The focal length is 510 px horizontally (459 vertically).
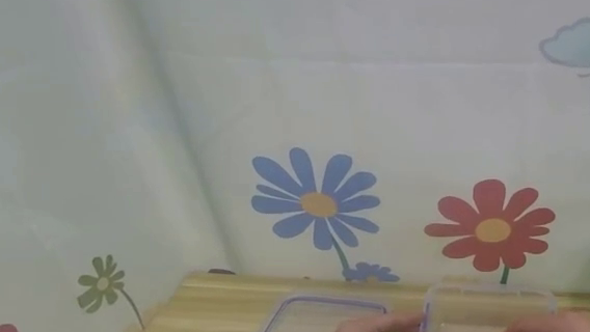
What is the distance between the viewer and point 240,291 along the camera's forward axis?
68.2 cm

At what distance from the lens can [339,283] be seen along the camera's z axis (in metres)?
0.681

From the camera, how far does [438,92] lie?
48.7 centimetres

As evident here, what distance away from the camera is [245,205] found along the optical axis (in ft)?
2.155

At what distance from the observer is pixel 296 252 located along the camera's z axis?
2.225 ft

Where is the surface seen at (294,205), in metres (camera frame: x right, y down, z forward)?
(0.000, 0.052, 0.627)

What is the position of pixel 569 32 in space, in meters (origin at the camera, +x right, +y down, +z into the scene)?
(0.237, -0.132, 0.423)

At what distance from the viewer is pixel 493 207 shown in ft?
1.781

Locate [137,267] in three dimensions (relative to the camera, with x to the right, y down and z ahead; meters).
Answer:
(-0.182, 0.135, 0.656)

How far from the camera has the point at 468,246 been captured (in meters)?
0.587

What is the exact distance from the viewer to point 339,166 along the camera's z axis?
0.567 meters

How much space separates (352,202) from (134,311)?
0.977ft

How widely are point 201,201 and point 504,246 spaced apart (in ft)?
1.240

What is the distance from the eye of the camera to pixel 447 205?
0.558 metres

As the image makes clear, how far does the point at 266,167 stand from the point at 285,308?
0.195 metres
